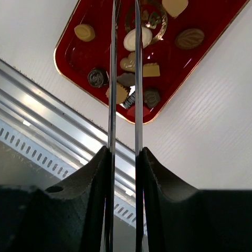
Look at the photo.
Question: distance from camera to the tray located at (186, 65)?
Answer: Roughly 27.4cm

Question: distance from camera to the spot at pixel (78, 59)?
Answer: Roughly 29.3cm

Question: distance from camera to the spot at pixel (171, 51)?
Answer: Roughly 27.2cm

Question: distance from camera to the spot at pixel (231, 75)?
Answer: Roughly 27.3cm

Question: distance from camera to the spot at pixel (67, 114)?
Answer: Roughly 33.0cm

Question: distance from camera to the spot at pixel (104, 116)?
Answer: Roughly 32.2cm

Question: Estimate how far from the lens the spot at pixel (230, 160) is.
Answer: Roughly 31.7cm

